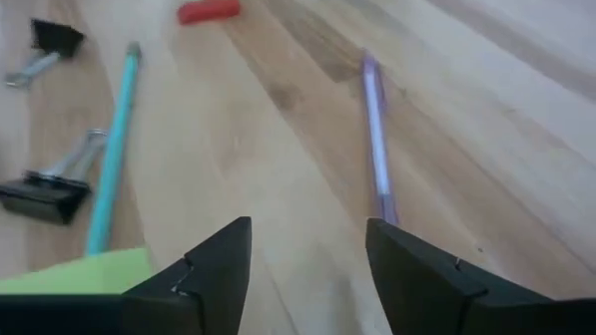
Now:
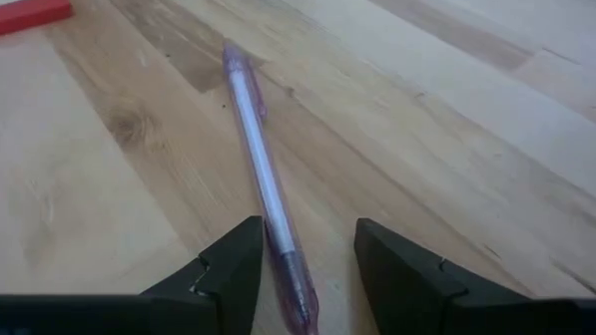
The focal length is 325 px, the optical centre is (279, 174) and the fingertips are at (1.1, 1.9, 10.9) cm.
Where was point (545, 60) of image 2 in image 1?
out of view
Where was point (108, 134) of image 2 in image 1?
[269, 100]
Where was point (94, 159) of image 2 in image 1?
[261, 114]
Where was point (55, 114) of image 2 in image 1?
[233, 81]
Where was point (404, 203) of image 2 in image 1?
[490, 186]
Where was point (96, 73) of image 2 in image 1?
[259, 58]
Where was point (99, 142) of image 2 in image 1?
[263, 104]
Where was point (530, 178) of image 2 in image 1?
out of view
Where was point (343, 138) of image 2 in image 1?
[444, 131]
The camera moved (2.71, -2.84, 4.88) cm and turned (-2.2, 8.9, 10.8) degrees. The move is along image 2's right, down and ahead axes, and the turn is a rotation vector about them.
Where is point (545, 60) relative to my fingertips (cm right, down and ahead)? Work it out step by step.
Same point in image 1: out of view, so can't triangulate
Estimated depth ≈ 16.8 cm
Right of the camera ≈ 13.9 cm
Down from the camera ≈ -6.0 cm
Offset = (right, down, depth) - fingertips = (13.9, -6.0, 16.8) - (1.1, 1.9, 10.9) = (12.8, -7.9, 5.9) cm
Between the fingers? no
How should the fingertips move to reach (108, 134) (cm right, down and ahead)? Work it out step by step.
Same point in image 1: (269, 100)
Lens distortion: small
With the camera's turn undone = (269, 100) rotated by (2.2, -8.9, -10.8) degrees = (202, 93)
Disparity in x = 202 - 108 = 94 px
Pixels from centre = 202 - 279 = -77 px
Depth = (focal length * move right - pixels from centre * move ahead) / disparity = (325 * 2.71 - (-77) * 4.88) / 94 = (880.75 - (-375.76)) / 94 = 1256.51 / 94 = 13.4 cm
Right of the camera = (x - centre x) * depth / focal length = (108 - 279) * 13.4 / 325 = -7.1 cm
Down from the camera = (y - centre y) * depth / focal length = (134 - 174) * 13.4 / 325 = -1.6 cm
Offset = (right, down, depth) - fingertips = (-7.1, -1.6, 13.4) - (1.1, 1.9, 10.9) = (-8.2, -3.5, 2.5) cm
Between the fingers? no
